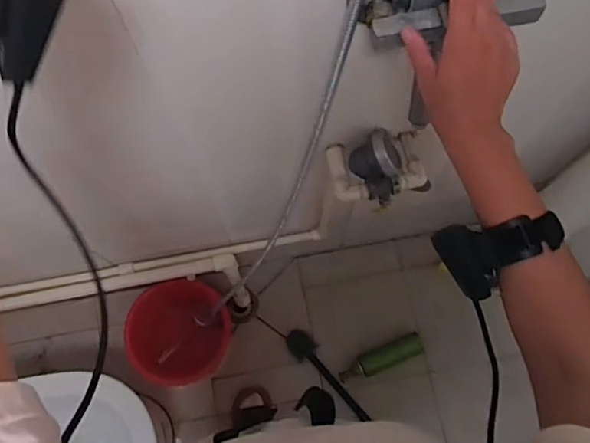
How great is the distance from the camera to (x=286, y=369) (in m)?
1.532

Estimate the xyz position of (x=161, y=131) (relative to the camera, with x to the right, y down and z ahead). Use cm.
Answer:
(-19.7, -13.3, 80.3)

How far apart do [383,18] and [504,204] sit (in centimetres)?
21.4

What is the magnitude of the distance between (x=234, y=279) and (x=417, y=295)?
521 millimetres

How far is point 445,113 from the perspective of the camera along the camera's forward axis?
497 millimetres

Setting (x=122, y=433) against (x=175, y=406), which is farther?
(x=175, y=406)

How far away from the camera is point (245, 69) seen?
25.84 inches

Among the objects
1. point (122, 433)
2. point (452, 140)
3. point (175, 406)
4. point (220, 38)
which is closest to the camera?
point (452, 140)

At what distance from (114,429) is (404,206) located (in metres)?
0.806

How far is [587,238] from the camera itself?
177.1 centimetres

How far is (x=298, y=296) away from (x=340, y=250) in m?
0.184

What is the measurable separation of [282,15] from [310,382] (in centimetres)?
114.5

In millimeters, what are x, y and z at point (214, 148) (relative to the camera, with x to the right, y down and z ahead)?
(-130, -118, 878)

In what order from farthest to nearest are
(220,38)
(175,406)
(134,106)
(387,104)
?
(175,406)
(387,104)
(134,106)
(220,38)

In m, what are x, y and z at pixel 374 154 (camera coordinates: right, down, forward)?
(0.127, -0.107, 0.871)

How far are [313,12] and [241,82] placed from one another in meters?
0.144

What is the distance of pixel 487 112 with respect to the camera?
483 millimetres

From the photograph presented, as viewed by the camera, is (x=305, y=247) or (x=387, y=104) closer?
(x=387, y=104)

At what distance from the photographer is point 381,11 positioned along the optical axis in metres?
0.543

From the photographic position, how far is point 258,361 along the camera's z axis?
152.9 cm

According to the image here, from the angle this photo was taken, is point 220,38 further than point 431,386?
No

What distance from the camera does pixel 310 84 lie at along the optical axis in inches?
27.77

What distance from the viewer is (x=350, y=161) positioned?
919 millimetres
